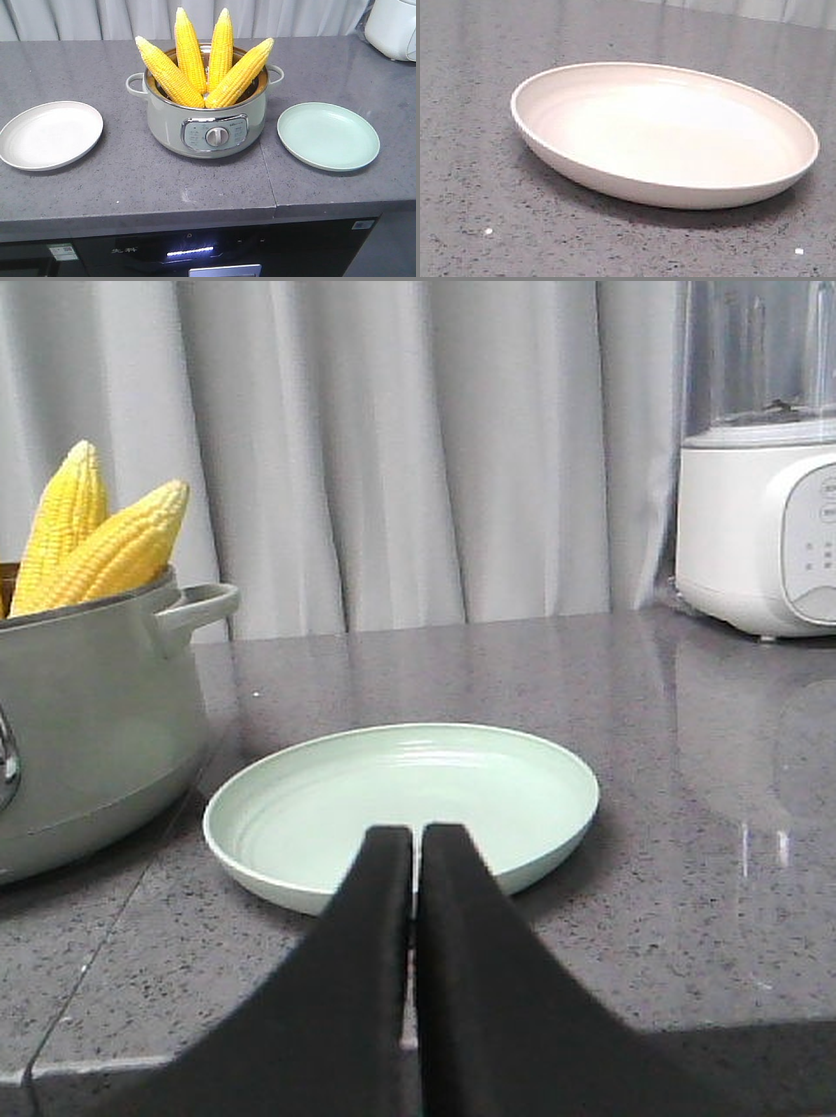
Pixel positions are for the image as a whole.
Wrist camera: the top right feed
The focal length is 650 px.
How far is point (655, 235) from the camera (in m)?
0.339
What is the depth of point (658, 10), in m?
0.807
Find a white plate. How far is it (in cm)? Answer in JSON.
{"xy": [667, 130], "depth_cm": 44.7}
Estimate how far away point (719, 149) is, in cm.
43.5
